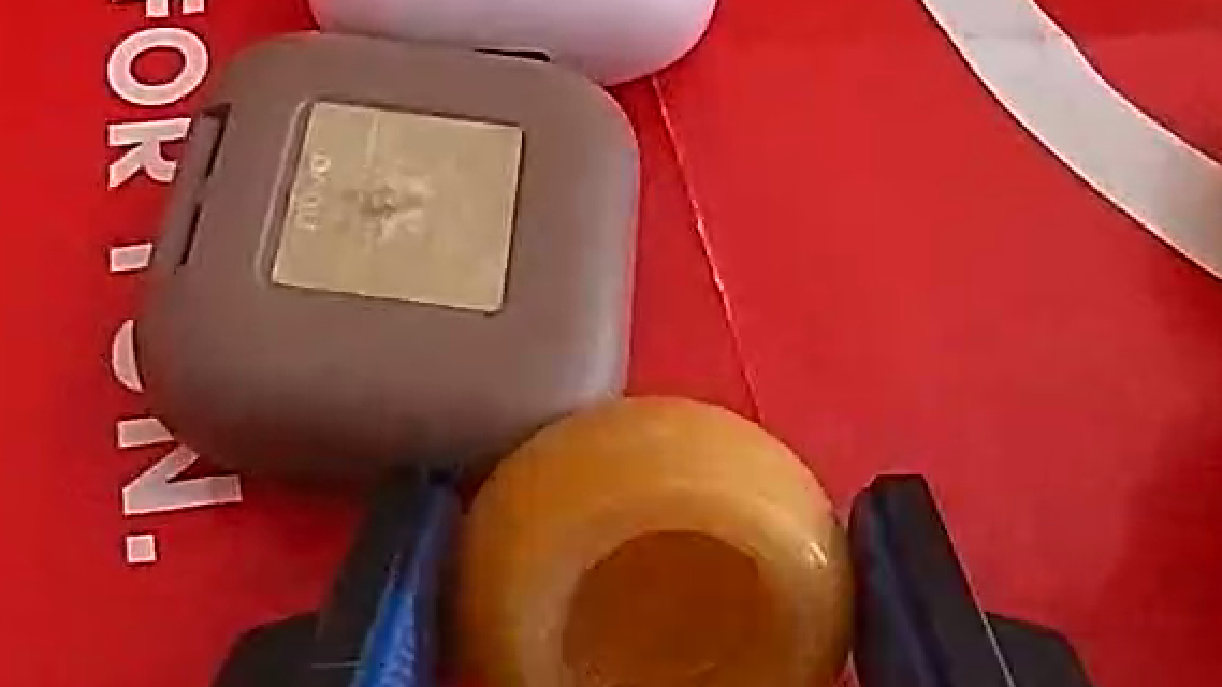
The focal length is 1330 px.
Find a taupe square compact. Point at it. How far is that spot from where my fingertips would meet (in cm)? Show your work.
Where the fingertips would meet: pixel (640, 525), depth ≈ 13.1 cm
Taupe square compact: pixel (398, 237), depth ≈ 12.6 cm
Forward = object depth - fingertip depth = 12.6 - 13.1 = -0.5 cm
Right of the fingertips ≈ -2.3 cm
Down from the fingertips ≈ -2.9 cm
Total distance = √(forward² + right² + down²) = √((-0.5)² + (-2.3)² + (-2.9)²) = 3.7 cm
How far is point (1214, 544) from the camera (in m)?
0.14
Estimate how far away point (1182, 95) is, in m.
0.19
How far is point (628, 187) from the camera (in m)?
0.14
